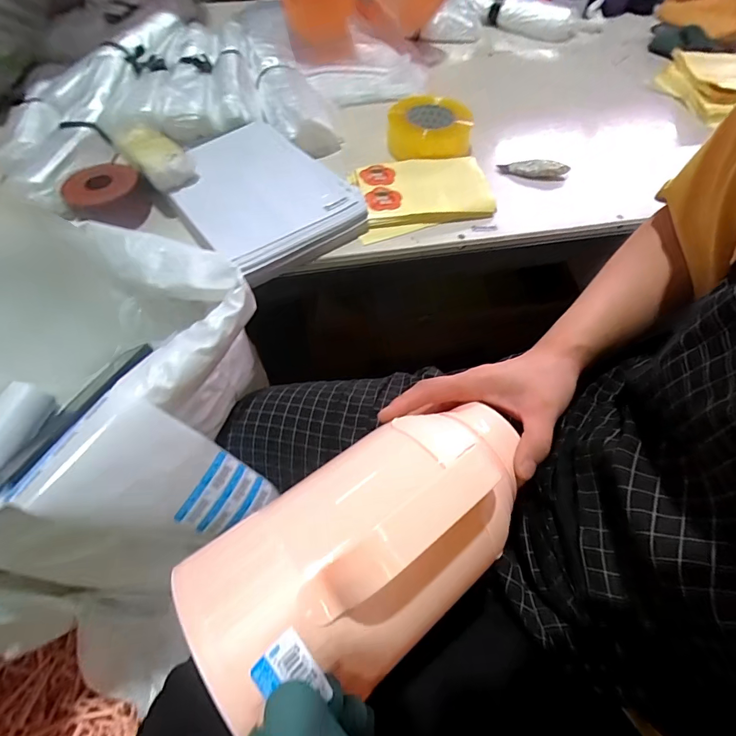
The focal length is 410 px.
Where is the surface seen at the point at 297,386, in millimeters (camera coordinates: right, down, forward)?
(-86, 23, 498)

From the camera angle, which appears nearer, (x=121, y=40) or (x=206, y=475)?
(x=206, y=475)

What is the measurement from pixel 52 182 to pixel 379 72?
0.631 metres

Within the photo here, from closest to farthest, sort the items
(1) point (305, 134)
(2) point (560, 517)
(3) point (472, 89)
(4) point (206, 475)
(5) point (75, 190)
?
(2) point (560, 517) < (4) point (206, 475) < (5) point (75, 190) < (1) point (305, 134) < (3) point (472, 89)

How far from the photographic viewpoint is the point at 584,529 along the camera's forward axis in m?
0.317

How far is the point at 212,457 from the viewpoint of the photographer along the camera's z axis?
0.390 metres

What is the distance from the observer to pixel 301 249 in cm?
53.6

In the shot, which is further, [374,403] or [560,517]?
[374,403]

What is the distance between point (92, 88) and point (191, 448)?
683 millimetres

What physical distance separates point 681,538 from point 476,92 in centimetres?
95.4

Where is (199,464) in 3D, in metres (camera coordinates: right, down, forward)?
(-0.156, 0.089, 0.380)

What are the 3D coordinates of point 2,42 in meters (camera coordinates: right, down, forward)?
(-0.700, -0.624, 0.785)

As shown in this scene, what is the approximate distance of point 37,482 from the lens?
310 mm

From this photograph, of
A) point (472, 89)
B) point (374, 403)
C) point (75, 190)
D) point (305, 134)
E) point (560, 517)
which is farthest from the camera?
point (472, 89)

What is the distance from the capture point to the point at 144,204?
26.08 inches

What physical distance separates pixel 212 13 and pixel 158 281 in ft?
3.546

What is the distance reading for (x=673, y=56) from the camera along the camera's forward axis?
2.796ft

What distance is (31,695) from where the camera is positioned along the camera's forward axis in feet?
2.373

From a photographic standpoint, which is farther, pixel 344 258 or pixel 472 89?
pixel 472 89

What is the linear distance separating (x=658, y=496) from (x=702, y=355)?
97 mm

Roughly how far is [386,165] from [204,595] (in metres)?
0.622

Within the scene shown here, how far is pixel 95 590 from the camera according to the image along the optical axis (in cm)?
53.5

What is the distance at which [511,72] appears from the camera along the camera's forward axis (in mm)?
920
